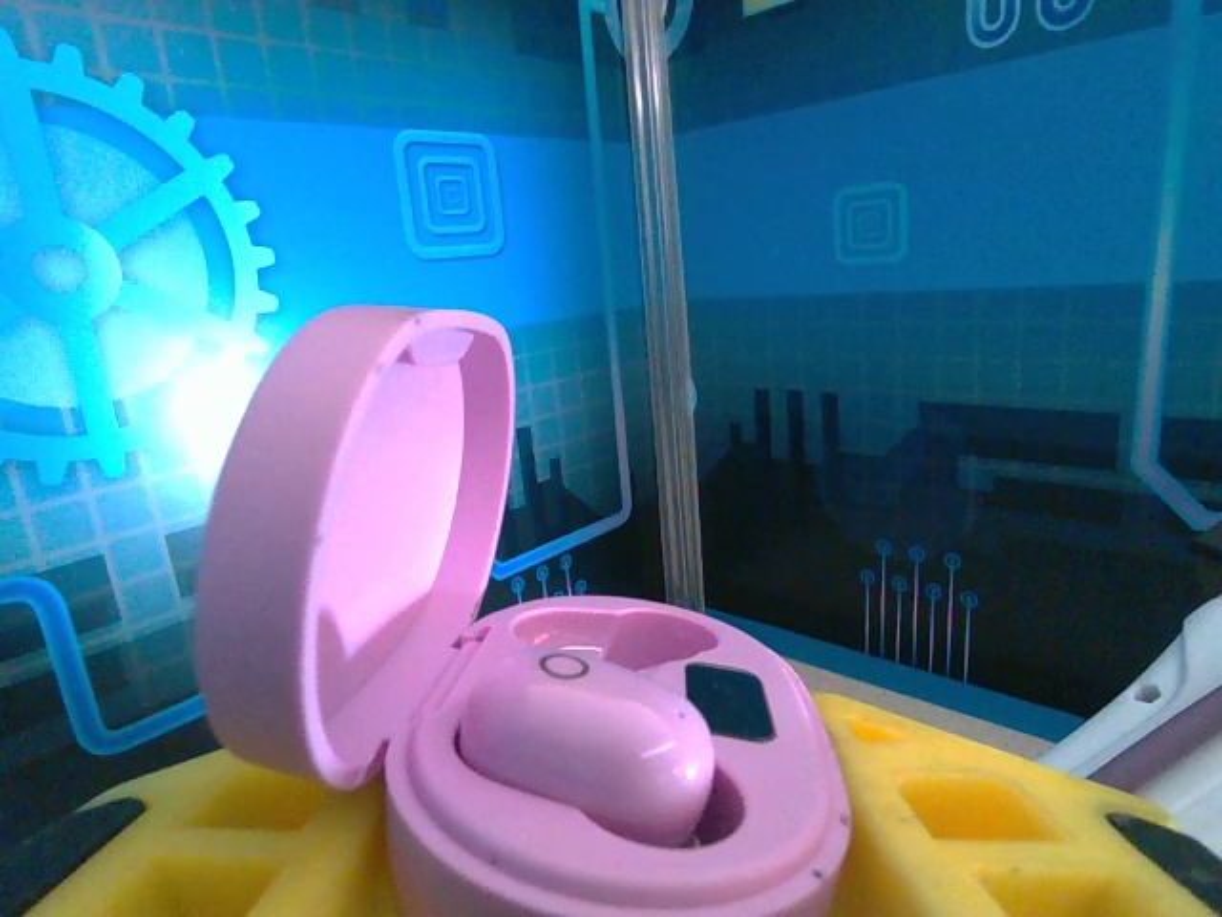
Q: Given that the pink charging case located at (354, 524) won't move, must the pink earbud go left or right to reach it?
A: Left
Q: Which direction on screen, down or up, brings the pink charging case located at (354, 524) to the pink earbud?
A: Down
